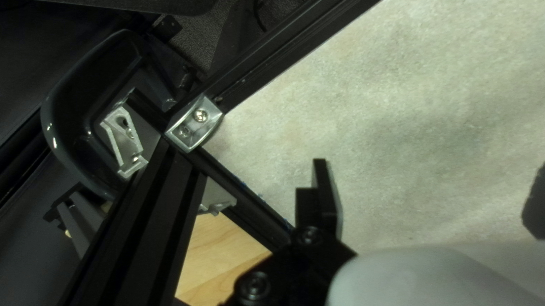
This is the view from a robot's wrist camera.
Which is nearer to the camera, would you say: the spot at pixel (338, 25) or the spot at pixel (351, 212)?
the spot at pixel (338, 25)
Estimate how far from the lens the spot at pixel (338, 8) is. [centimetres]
19.5 cm
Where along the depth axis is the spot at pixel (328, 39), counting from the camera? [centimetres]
20.3 cm
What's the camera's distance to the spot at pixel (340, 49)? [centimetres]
20.7 cm
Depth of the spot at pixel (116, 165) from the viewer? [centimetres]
23.1 cm
